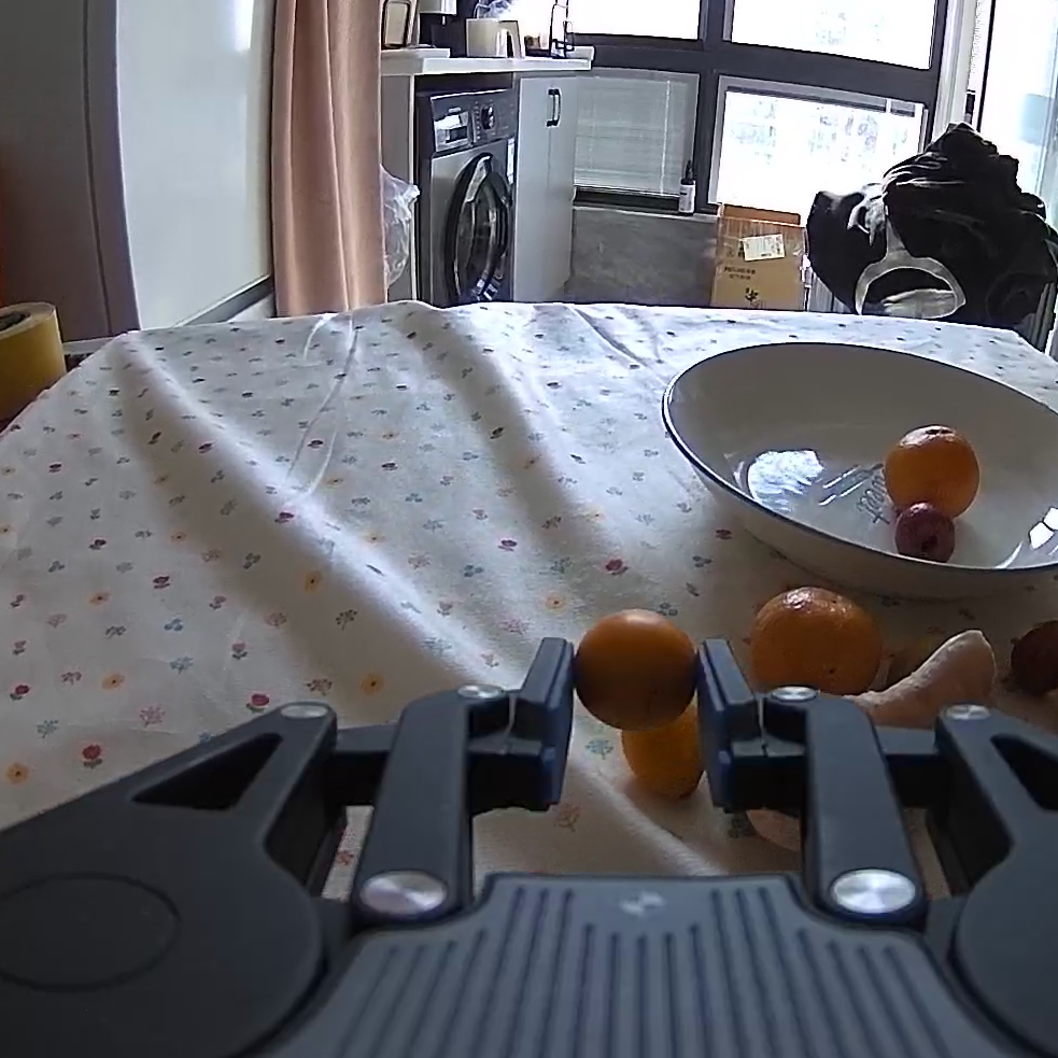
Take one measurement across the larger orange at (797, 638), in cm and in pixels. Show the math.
Actual span ~ 3.9 cm
Endpoints: (752, 636), (882, 644)
Apparent span = sqrt((882 - 752)**2 + (644 - 636)**2) = 130 px
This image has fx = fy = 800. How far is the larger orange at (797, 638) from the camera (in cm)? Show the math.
Distance from the camera = focal length * actual span / apparent span = 800 * 3.9 / 130 = 24.0 cm
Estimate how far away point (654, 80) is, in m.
2.65
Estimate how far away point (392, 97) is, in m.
1.45
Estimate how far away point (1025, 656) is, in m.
0.24
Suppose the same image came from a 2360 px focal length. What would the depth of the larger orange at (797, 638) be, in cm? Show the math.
Distance from the camera = focal length * actual span / apparent span = 2360 * 3.9 / 130 = 70.8 cm
